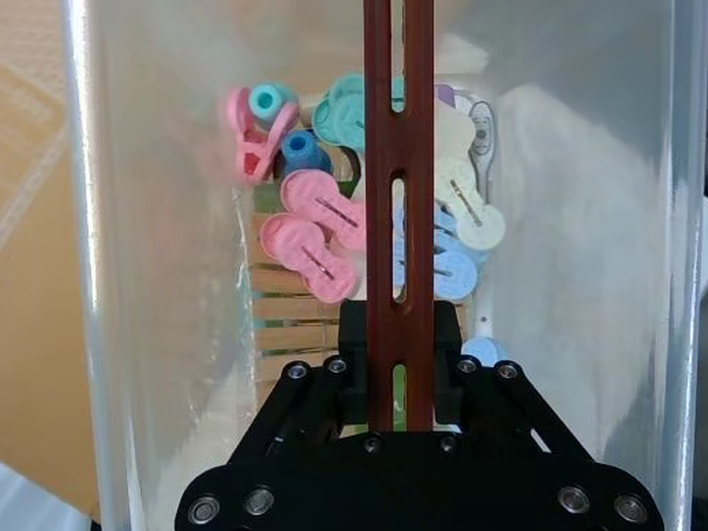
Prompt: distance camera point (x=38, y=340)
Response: Approximately 19.0 inches

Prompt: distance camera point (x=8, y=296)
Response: Approximately 18.9 inches

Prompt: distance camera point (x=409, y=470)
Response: Approximately 4.6 inches

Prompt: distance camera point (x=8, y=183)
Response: Approximately 18.9 inches

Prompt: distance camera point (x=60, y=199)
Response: Approximately 18.9 inches

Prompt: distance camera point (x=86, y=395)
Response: Approximately 19.1 inches

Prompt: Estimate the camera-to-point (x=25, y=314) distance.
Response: Approximately 19.0 inches

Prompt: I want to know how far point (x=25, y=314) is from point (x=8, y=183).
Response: Approximately 4.7 inches

